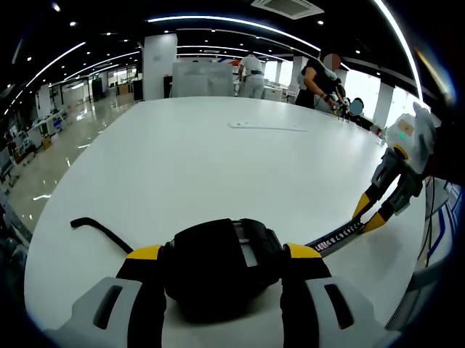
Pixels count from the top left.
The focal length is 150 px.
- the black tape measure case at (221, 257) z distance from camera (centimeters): 7.0
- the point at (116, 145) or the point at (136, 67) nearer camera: point at (116, 145)
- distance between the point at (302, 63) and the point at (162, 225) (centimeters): 686.2
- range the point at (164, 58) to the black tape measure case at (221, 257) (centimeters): 538.0
